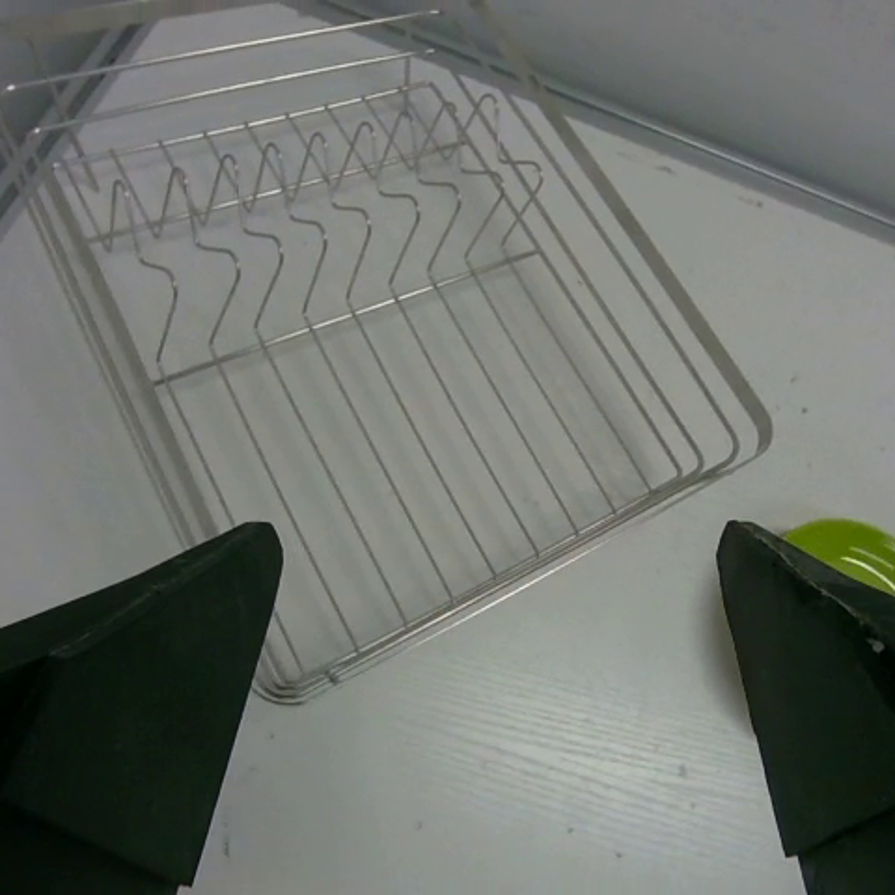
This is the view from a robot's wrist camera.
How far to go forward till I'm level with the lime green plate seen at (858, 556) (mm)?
175
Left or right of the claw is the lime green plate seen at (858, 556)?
right
